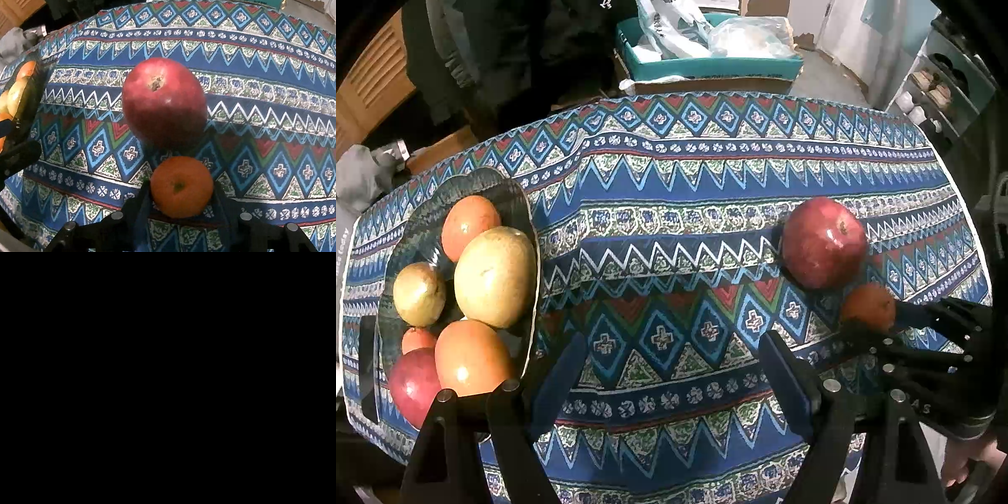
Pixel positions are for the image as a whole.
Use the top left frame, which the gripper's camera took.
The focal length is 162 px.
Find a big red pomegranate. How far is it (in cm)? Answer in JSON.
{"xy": [164, 101], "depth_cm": 10.0}
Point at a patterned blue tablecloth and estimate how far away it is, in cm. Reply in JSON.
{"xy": [293, 133], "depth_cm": 14.0}
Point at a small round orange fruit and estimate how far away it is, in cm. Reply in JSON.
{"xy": [181, 187], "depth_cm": 9.4}
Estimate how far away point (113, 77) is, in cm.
16.9
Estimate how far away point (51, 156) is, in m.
0.142
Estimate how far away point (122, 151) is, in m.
0.150
